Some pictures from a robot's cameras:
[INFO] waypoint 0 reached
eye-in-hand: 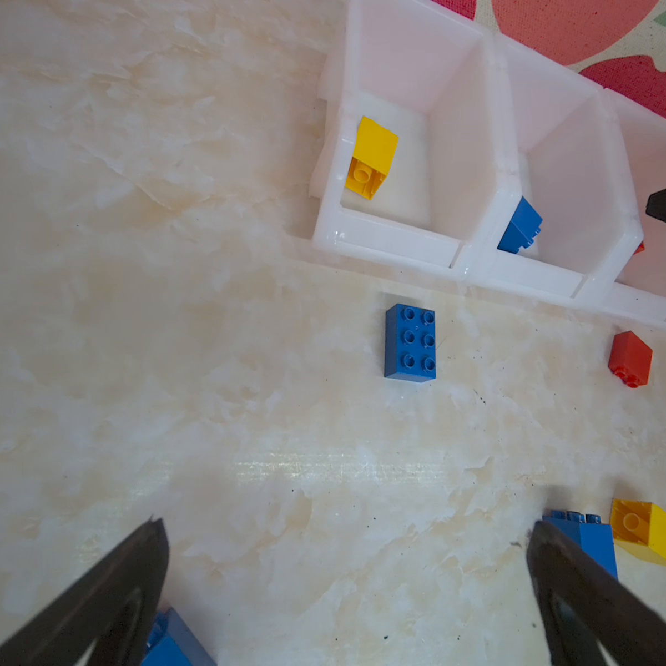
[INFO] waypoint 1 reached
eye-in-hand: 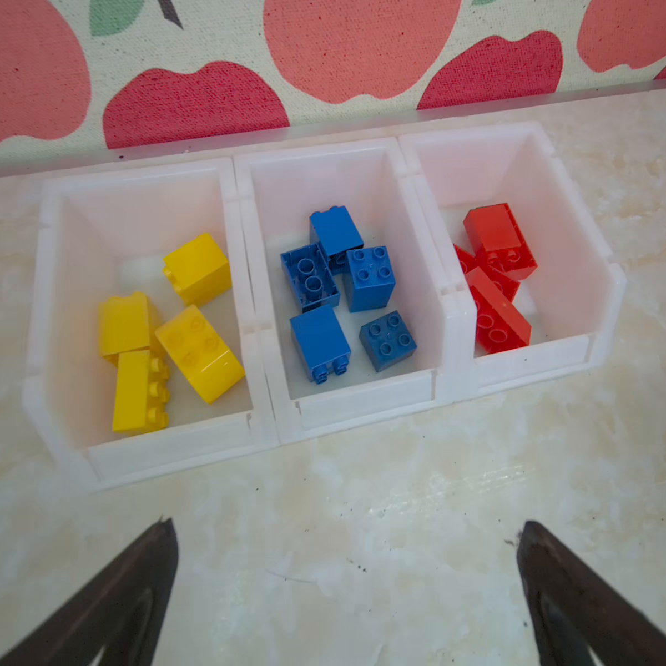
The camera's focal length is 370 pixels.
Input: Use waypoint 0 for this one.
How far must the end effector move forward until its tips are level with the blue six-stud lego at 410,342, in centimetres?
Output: 16.5 centimetres
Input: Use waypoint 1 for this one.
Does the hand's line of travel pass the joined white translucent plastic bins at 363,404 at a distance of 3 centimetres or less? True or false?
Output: false
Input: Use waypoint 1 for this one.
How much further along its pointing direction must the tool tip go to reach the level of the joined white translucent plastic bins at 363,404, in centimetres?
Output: 13.3 centimetres
